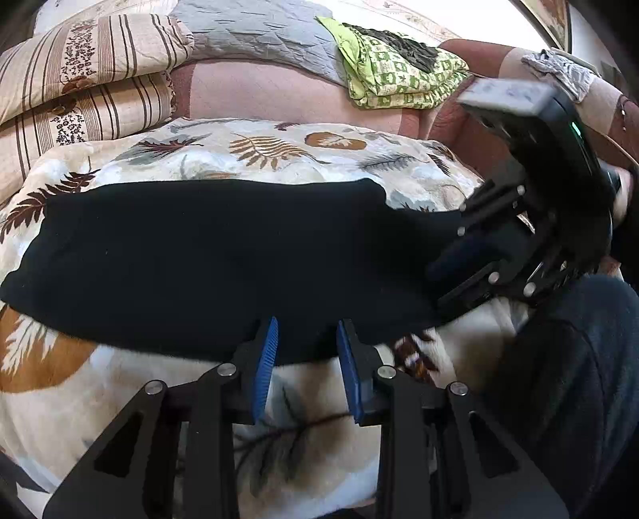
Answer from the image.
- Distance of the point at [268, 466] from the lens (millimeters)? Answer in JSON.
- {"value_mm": 81}
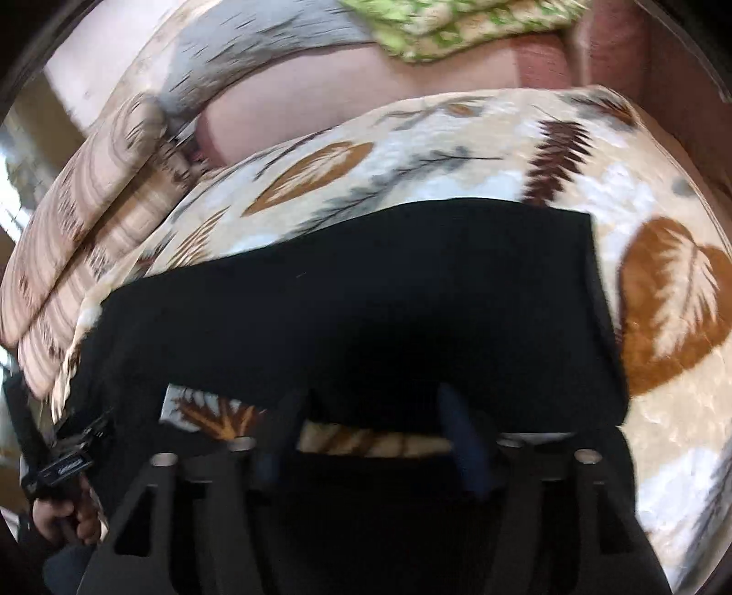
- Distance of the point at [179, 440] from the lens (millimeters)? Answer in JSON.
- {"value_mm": 147}
